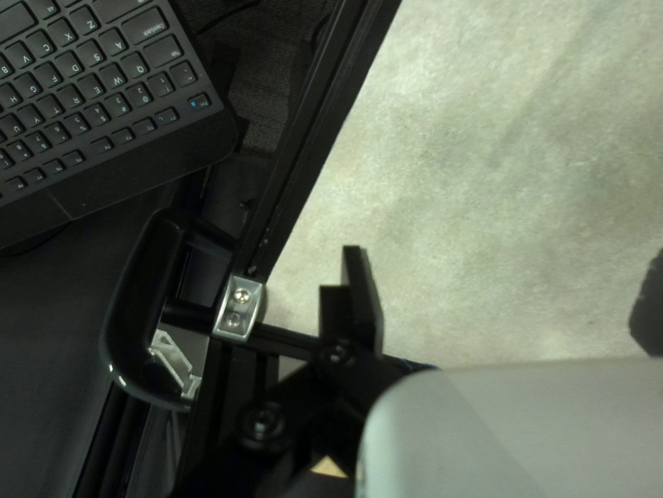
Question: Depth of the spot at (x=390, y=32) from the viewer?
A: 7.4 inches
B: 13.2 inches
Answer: A

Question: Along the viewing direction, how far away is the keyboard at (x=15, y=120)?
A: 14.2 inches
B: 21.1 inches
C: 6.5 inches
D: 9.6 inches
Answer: A

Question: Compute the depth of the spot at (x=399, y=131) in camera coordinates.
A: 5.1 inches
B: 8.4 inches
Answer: B

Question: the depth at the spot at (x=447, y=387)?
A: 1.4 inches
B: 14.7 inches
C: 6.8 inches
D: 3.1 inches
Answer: D

